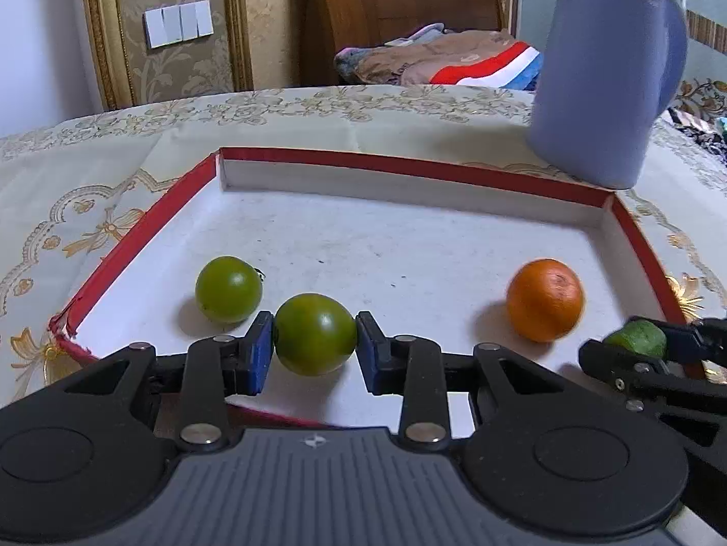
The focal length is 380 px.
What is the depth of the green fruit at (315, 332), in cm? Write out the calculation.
Physical size ≈ 3.1 cm
Edge pixels: (315, 293), (315, 375)
Size in the image = 375 - 293 = 82 px
Depth = focal length × physical size / size in the image = 380 × 3.1 / 82 = 14.4 cm
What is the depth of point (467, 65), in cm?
104.3
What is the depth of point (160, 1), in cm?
69.8
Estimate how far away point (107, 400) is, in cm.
6.4
